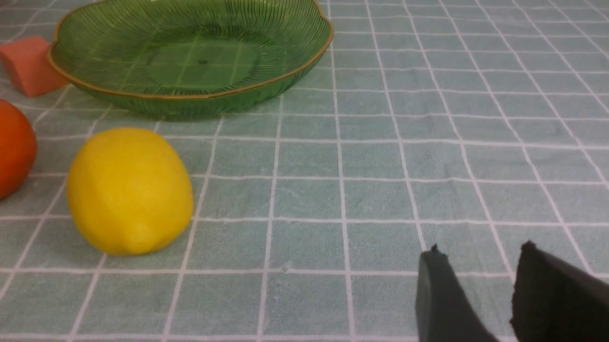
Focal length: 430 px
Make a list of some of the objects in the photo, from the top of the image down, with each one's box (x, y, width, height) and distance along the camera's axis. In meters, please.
green oval plate: [48, 0, 286, 119], 0.442 m
red block: [0, 36, 69, 61], 0.362 m
yellow lemon: [66, 128, 128, 128], 0.231 m

